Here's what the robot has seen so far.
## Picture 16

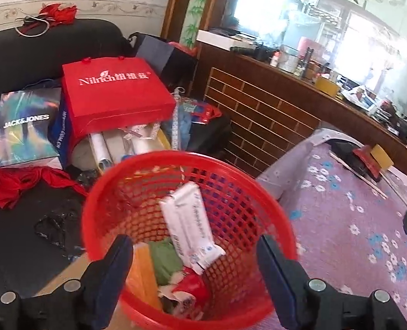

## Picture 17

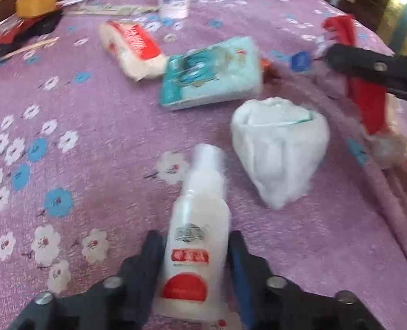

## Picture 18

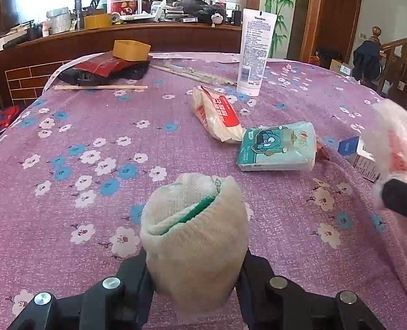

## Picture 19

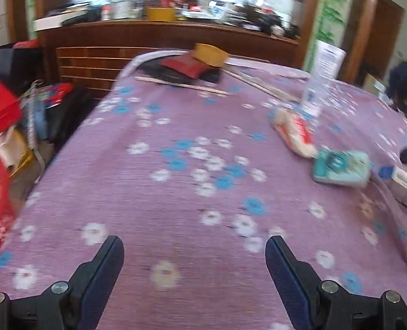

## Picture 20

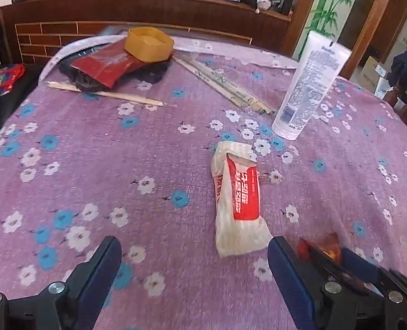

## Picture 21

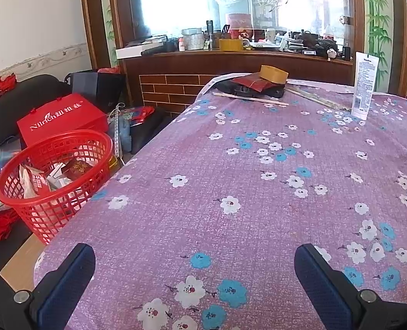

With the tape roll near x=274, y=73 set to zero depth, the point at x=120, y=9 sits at 52.8 cm.
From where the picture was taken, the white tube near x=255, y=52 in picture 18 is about 37.3 cm away.
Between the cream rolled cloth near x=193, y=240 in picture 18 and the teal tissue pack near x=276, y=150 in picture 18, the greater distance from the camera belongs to the teal tissue pack.
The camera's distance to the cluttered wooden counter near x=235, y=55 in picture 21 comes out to 94.4 cm.
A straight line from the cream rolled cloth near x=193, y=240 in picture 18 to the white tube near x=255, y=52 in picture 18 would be 38.1 cm long.
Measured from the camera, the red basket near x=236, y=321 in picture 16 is 14.2 cm away.
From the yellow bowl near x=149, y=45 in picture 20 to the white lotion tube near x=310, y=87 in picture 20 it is 23.4 cm.
